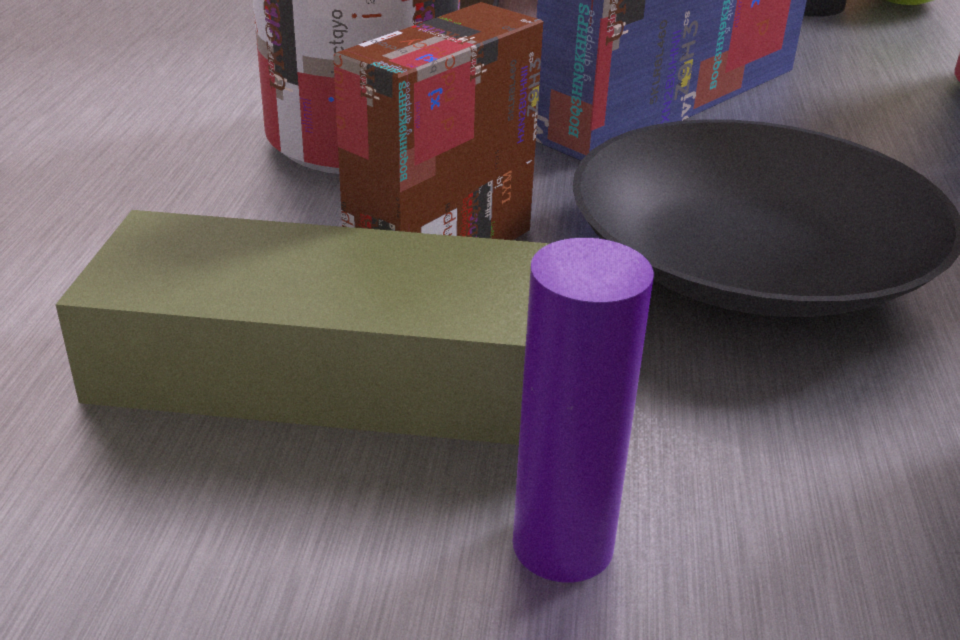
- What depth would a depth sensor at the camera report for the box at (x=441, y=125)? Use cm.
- 34.8cm
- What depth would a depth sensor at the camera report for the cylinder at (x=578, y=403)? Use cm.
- 23.6cm
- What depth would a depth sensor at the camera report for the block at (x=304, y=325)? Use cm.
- 29.6cm
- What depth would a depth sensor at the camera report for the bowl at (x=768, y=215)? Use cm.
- 42.5cm
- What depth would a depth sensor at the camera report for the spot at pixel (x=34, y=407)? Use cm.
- 31.9cm
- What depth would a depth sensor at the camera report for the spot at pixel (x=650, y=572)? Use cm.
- 27.2cm
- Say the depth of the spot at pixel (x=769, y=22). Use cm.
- 53.1cm
